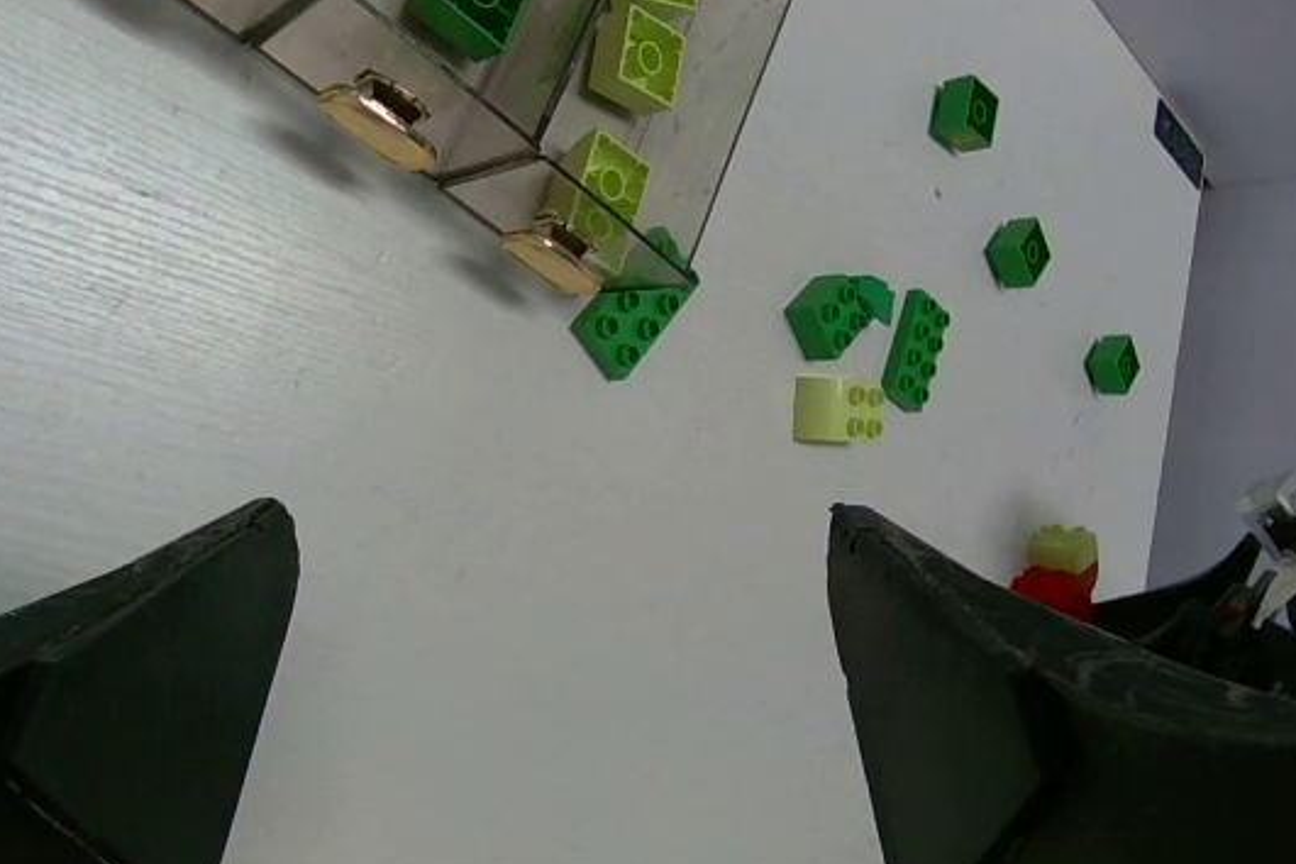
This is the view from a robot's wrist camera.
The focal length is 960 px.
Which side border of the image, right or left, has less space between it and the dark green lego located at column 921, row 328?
Right
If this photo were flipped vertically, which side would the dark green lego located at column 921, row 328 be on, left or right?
Right
